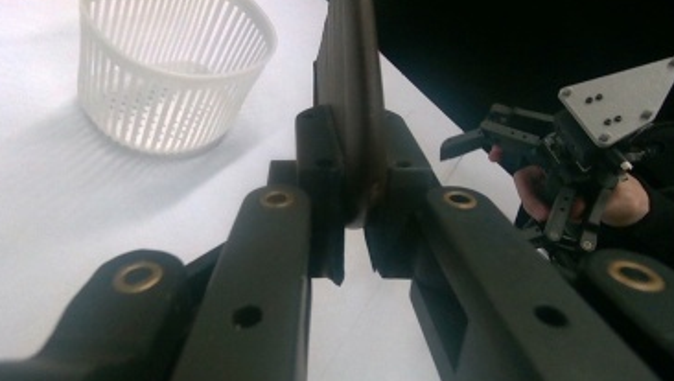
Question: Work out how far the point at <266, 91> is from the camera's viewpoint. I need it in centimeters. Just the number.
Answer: 41.6

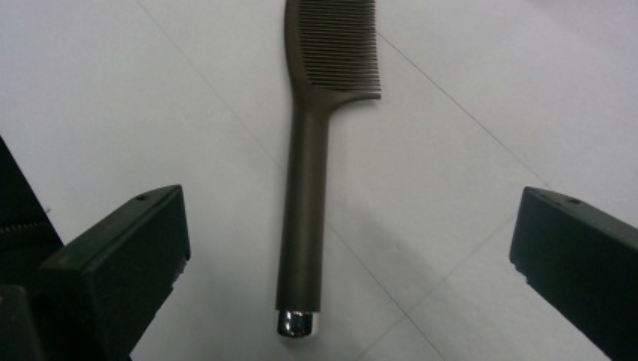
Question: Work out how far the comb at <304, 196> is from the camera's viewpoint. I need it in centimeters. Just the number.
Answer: 15.1

